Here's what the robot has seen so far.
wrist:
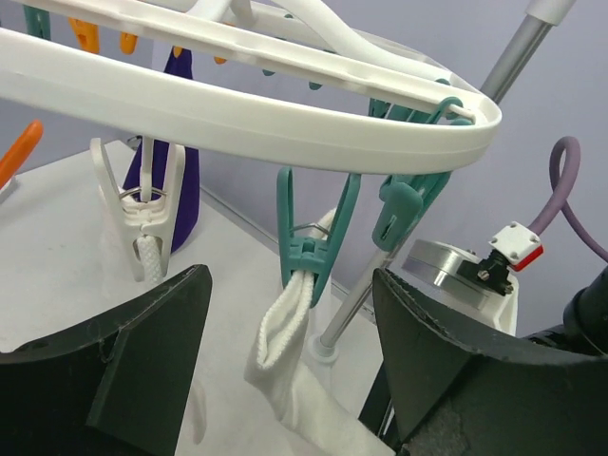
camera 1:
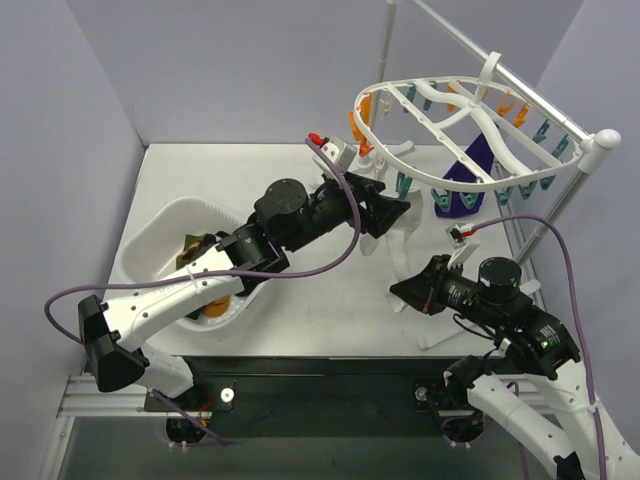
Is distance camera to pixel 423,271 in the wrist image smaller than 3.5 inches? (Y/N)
N
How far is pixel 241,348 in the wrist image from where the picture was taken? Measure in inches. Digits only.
22.5
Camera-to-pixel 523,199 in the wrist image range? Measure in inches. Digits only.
21.6
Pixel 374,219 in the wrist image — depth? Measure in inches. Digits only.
26.3
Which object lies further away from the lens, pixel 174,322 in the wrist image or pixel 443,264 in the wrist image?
pixel 443,264 in the wrist image
